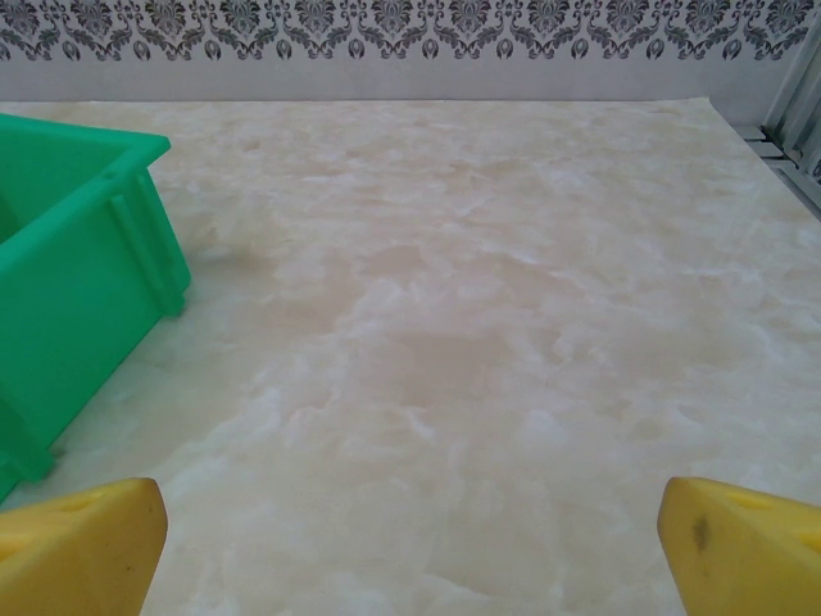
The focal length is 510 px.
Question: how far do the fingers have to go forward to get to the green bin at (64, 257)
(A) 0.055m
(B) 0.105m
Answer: (B) 0.105m

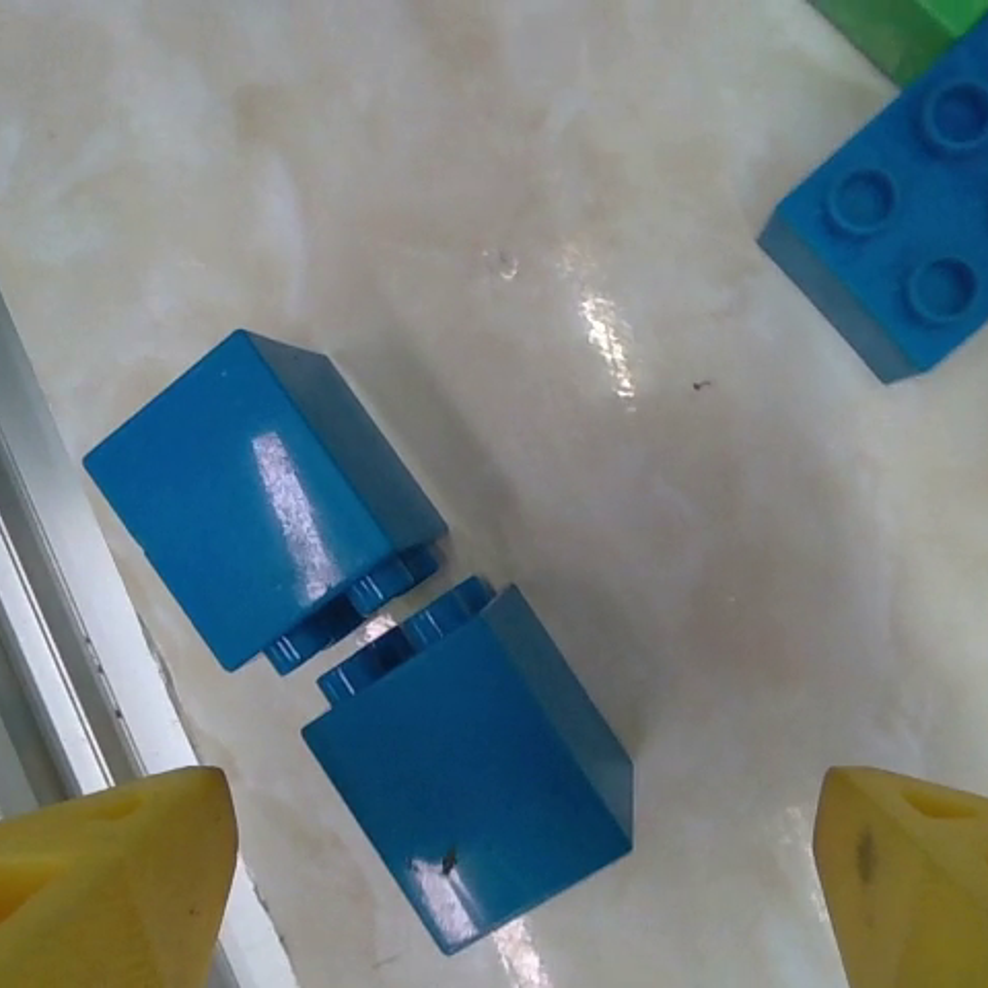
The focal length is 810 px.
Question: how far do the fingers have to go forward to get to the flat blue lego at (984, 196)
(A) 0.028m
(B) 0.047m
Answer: (B) 0.047m

